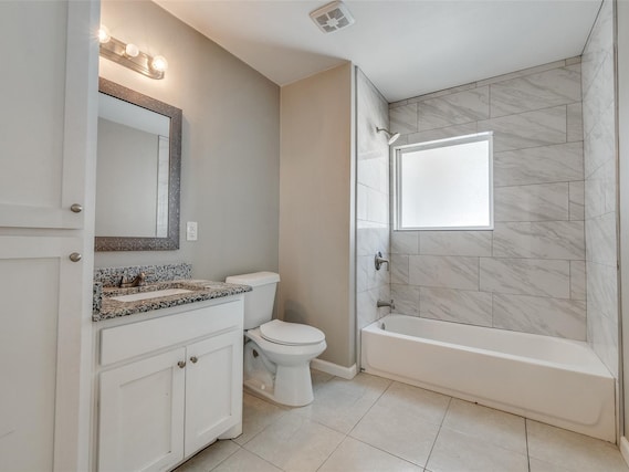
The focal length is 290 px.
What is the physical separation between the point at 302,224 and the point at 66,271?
5.76 ft

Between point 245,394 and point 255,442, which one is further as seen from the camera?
point 245,394

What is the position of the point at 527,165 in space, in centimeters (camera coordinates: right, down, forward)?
(168, -56, 240)

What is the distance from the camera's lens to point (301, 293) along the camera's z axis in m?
2.48

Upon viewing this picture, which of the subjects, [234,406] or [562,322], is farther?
[562,322]

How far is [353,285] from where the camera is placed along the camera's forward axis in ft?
7.51

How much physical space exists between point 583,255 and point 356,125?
1.92 meters

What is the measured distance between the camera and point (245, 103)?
2.29 metres

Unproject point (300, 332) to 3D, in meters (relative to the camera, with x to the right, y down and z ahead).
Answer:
(-0.10, 0.64, 1.94)

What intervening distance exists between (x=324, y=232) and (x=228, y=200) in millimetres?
791

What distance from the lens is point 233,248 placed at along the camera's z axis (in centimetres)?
216

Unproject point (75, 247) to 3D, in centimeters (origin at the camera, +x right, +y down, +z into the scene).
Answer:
(-77, 4, 90)

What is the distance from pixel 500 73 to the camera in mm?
2479

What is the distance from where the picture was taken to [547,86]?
2355mm

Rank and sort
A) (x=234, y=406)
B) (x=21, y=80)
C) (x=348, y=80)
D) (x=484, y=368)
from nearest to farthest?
(x=21, y=80) → (x=234, y=406) → (x=484, y=368) → (x=348, y=80)

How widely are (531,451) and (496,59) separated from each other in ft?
8.42

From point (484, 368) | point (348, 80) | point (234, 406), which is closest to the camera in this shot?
point (234, 406)

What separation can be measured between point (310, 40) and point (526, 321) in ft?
8.81

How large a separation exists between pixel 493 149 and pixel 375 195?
1029mm

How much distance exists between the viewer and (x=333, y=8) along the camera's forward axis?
1714mm

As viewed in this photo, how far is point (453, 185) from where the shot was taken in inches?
109

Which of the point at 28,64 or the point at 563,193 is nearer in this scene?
the point at 28,64

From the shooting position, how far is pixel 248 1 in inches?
66.4
